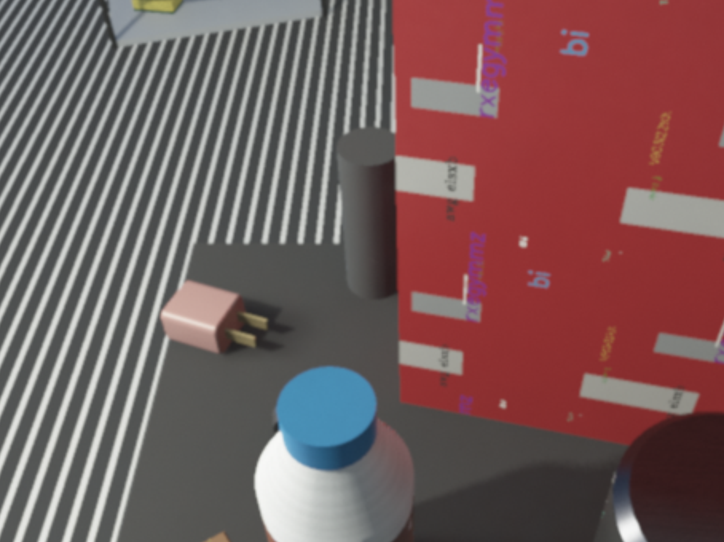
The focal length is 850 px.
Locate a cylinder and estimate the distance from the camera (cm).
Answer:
(369, 211), 41.8 cm

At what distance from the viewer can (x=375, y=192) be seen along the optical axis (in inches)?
16.12

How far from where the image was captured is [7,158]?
1847 mm

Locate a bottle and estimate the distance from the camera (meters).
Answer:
(338, 512), 0.261 meters

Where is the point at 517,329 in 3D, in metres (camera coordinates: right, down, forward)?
(0.065, 0.024, 0.352)

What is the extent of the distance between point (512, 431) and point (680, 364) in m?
0.088

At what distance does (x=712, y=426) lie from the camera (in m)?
0.261

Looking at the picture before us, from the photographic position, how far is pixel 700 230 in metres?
0.293

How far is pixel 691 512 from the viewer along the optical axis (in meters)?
0.240

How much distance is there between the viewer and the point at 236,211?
5.548 feet

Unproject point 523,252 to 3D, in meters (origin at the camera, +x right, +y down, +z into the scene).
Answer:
(0.062, -0.007, 0.323)

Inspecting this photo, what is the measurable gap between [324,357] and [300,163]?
1.393 metres

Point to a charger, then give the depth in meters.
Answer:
(208, 318), 0.427 meters

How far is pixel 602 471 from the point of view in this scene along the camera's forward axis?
0.377 meters

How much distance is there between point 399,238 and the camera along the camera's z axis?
0.335 meters
